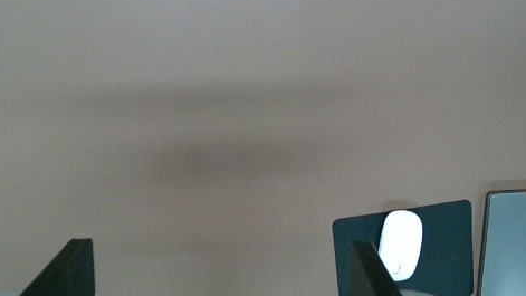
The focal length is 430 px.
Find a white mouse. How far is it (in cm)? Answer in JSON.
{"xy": [400, 240], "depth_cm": 62.4}
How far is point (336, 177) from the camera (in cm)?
61.2
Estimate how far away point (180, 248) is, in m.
0.622
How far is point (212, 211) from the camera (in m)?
0.613
